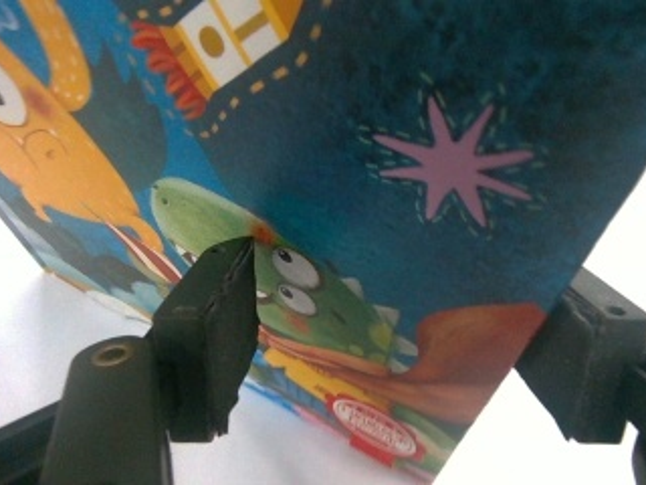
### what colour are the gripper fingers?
The gripper fingers are black.

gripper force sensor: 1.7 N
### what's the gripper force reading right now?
The gripper force sensor reads 1.7 N.

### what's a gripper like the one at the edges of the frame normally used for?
It's used for grasping and holding objects.

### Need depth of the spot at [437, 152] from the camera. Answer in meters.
0.059 metres.

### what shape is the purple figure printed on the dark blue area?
a spiky star

